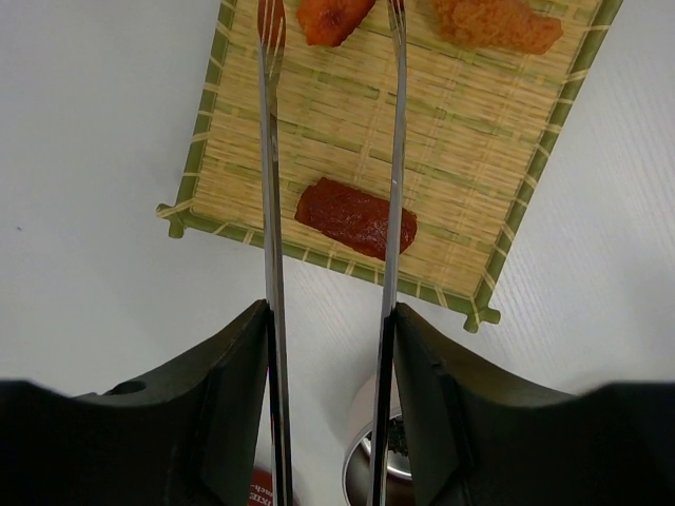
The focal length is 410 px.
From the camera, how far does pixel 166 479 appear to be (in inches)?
2.43

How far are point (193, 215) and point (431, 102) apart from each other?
161 millimetres

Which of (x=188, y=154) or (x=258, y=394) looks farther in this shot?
(x=188, y=154)

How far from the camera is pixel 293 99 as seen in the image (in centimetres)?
25.1

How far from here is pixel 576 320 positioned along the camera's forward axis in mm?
281

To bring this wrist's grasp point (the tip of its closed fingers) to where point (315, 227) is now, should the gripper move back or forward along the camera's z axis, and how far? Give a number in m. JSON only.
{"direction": "forward", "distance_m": 0.103}

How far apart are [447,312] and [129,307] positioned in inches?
9.16

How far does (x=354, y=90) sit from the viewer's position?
24.7 cm

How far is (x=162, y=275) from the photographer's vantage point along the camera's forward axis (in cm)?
29.5

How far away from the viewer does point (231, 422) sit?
3.51 inches

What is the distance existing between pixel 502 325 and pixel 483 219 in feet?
0.261

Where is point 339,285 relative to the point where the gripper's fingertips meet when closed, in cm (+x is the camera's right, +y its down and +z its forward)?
(0.2, 0.0, 13.7)

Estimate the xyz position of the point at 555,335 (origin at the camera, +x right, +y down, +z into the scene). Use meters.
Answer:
(0.151, 0.055, 0.285)

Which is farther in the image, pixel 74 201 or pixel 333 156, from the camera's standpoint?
pixel 74 201

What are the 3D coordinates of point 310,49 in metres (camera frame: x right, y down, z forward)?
(-0.017, -0.123, 0.242)

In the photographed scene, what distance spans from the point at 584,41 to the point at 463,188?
0.328 feet

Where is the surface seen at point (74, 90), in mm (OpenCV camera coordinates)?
(-170, -107, 261)

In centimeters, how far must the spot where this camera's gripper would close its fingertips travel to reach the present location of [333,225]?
10.8

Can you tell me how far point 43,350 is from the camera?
32.2cm

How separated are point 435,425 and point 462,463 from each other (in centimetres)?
1.9

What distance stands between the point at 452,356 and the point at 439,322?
0.202m

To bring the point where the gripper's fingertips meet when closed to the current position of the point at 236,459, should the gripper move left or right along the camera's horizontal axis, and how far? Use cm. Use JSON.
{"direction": "left", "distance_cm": 2.2}

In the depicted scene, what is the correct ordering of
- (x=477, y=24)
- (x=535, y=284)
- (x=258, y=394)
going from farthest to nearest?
(x=535, y=284) → (x=477, y=24) → (x=258, y=394)

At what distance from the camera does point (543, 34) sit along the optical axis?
20.9 cm

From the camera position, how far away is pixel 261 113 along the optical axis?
0.826 ft

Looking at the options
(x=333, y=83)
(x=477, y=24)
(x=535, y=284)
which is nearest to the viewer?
(x=477, y=24)
